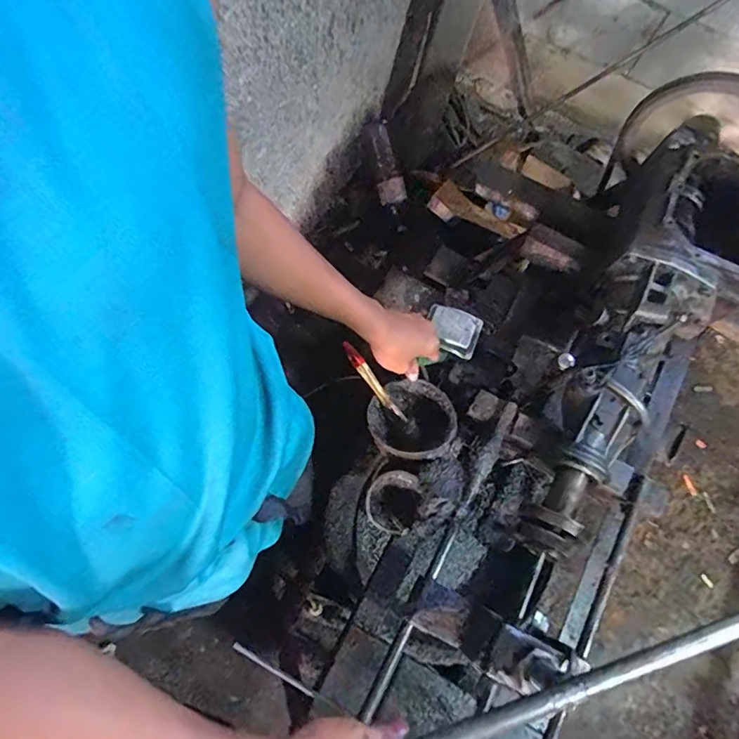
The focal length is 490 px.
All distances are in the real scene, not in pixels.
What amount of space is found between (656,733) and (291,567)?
97.5 centimetres

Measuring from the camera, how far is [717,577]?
4.373 ft

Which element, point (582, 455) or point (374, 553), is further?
point (374, 553)

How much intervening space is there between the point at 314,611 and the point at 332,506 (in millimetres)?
308

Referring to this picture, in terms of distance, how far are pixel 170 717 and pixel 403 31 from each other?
1718 millimetres

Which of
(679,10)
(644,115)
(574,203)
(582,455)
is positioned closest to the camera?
(582,455)

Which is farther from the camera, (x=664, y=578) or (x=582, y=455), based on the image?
(x=664, y=578)

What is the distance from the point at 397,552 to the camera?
0.709 meters

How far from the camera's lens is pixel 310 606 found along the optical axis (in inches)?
46.46

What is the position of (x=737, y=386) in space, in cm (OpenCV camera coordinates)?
(111.1, 5.2, 148.6)

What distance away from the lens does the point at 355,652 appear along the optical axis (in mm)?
654

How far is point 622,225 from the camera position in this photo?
36.92 inches

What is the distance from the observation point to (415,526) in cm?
67.4

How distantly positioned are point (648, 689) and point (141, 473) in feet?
4.819

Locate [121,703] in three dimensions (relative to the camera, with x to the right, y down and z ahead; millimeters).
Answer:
(-169, 229, 337)

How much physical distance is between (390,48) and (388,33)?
0.077m

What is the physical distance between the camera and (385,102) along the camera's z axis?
1549 mm

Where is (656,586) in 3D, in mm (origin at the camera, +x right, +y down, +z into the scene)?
(763, 576, 1311)

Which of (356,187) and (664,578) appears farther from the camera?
(356,187)

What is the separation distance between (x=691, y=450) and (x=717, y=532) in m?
0.227

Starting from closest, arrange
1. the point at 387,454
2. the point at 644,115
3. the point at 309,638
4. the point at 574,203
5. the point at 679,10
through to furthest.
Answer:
the point at 387,454, the point at 644,115, the point at 574,203, the point at 309,638, the point at 679,10

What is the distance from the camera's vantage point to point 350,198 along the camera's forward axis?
1593 millimetres

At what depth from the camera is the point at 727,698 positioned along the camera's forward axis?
1.246 meters
